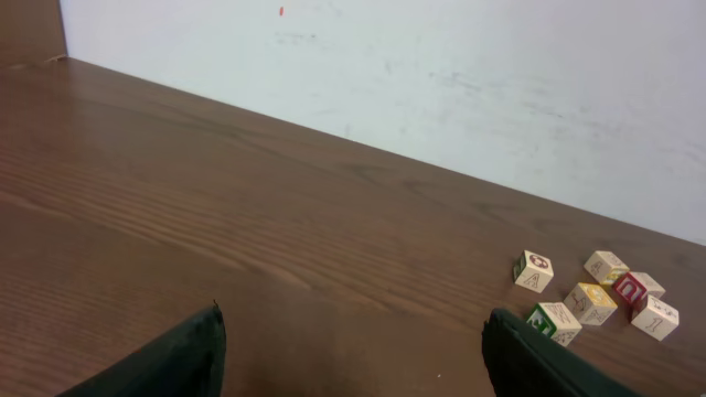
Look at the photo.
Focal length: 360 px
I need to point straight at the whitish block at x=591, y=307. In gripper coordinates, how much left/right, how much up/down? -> Right: 9.4 in, down: 7.2 in
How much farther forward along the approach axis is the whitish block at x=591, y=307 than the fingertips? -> 8.0 in
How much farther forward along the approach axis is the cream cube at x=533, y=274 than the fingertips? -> 9.4 in
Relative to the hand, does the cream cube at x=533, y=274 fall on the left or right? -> Right
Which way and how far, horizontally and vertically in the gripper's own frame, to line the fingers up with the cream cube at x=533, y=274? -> Right: 7.5 in, down: 6.7 in
